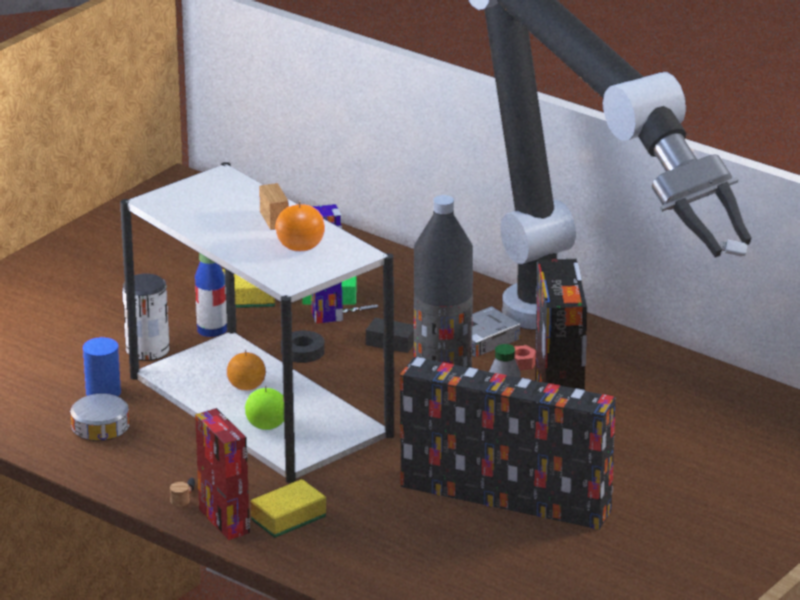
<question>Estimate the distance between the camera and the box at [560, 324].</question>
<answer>~4.42 m</answer>
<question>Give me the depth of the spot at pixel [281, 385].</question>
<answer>~4.61 m</answer>
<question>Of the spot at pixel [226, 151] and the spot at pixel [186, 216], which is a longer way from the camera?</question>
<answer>the spot at pixel [226, 151]</answer>
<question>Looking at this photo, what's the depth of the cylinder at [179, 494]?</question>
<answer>~4.33 m</answer>
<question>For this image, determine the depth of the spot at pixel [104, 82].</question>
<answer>~5.06 m</answer>
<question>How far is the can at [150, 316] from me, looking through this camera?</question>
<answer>~4.66 m</answer>
